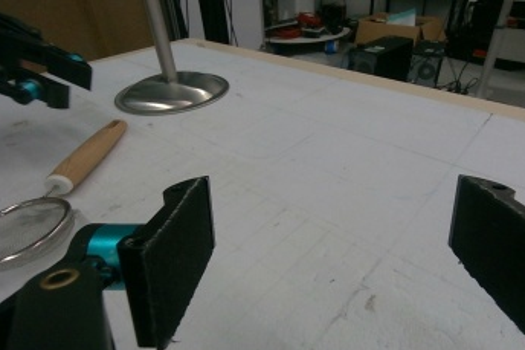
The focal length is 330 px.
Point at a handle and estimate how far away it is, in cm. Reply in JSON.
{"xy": [69, 173], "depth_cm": 26.5}
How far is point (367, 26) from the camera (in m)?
2.601
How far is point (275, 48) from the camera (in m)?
2.961
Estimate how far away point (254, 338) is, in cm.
16.6
